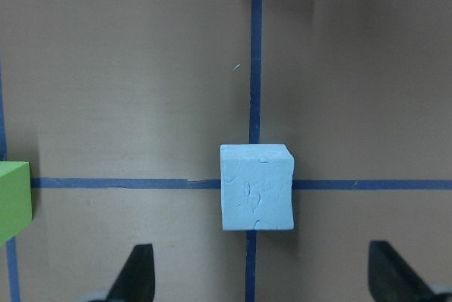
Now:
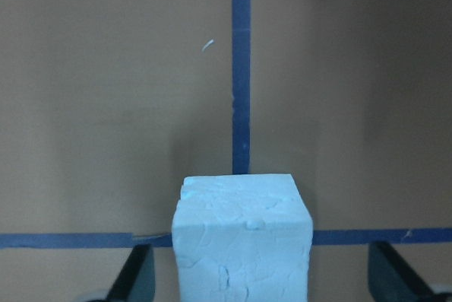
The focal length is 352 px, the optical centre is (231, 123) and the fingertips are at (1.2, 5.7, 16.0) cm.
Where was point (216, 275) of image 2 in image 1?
[243, 187]
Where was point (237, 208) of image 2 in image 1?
[254, 154]
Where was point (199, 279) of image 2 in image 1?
[234, 188]
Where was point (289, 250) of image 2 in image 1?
[281, 173]
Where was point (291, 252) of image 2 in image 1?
[282, 174]
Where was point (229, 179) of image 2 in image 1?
[247, 146]
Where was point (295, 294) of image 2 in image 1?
[284, 199]
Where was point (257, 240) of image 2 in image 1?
[265, 168]
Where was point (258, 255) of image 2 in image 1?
[265, 176]
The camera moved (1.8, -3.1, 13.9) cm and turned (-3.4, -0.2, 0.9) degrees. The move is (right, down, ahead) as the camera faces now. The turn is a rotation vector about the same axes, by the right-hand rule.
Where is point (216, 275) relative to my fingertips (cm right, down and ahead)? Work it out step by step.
In image 1: (243, 187)
Lens distortion: small
Corrected for the turn = (243, 187) rotated by (3.4, 0.2, -0.9) degrees = (245, 165)
Shift in y = 165 - 275 = -110 px
Pixels from centre = 165 - 123 = 42 px
Depth = (focal length · move down - pixels from centre · move ahead) / shift = (352 · (-3.1) - 42 · 13.9) / (-110) = (-1091.2 - 583.8) / (-110) = -1675 / (-110) = 15.2 cm
Right of the camera = (x - centre x) · depth / focal length = (216 - 231) · 15.2 / 352 = -0.6 cm
Down from the camera = (y - centre y) · depth / focal length = (275 - 123) · 15.2 / 352 = 6.6 cm
Offset = (right, down, depth) - fingertips = (-0.6, 6.6, 15.2) - (1.2, 5.7, 16.0) = (-1.8, 0.9, -0.8) cm
If I closed now, would that point be between the fingertips? yes
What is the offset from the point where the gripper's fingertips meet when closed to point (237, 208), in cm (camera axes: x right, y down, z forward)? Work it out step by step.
In image 1: (254, 154)
Lens distortion: small
Corrected for the turn = (254, 154) rotated by (3.4, 0.2, -0.9) degrees = (255, 133)
Shift in y = 133 - 208 = -75 px
Pixels from centre = 133 - 123 = 10 px
Depth = (focal length · move down - pixels from centre · move ahead) / shift = (352 · (-3.1) - 10 · 13.9) / (-75) = (-1091.2 - 139) / (-75) = -1230.2 / (-75) = 16.4 cm
Right of the camera = (x - centre x) · depth / focal length = (237 - 231) · 16.4 / 352 = 0.3 cm
Down from the camera = (y - centre y) · depth / focal length = (208 - 123) · 16.4 / 352 = 4.0 cm
Offset = (right, down, depth) - fingertips = (0.3, 4.0, 16.4) - (1.2, 5.7, 16.0) = (-0.9, -1.7, 0.4) cm
If I closed now, would that point be between the fingertips? maybe
